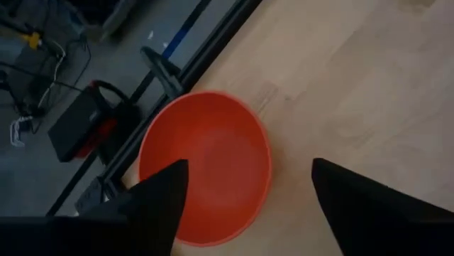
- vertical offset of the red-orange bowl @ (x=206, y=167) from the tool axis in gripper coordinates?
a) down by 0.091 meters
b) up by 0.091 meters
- a
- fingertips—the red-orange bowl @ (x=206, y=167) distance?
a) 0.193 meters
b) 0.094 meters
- a
